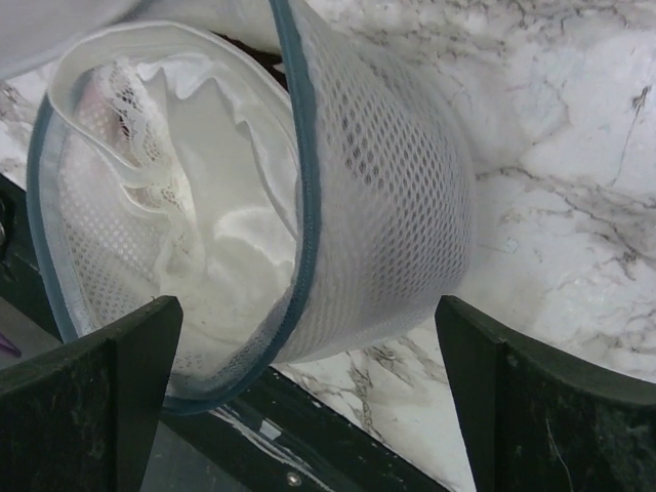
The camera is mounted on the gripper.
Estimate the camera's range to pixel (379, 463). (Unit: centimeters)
30.8 centimeters.
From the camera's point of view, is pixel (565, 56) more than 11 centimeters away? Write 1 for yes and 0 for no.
1
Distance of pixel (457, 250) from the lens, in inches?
7.5 inches.
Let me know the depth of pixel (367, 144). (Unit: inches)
5.0 inches.
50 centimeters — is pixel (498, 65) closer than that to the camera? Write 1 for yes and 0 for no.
1
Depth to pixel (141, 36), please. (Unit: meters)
0.140 meters.
